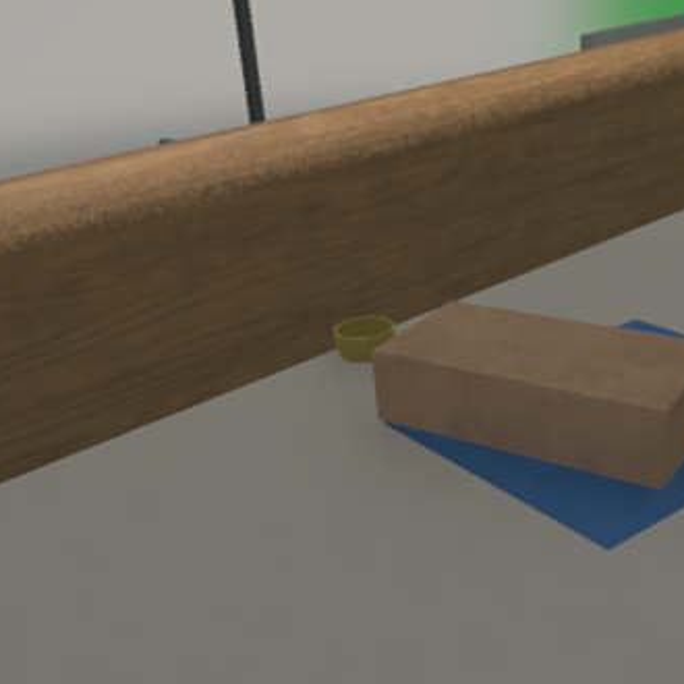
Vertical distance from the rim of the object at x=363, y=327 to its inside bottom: 1.7 centimetres
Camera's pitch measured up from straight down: 68 deg
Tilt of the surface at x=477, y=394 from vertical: 0 deg
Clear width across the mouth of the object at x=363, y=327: 4.8 centimetres
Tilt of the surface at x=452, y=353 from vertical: 90 deg
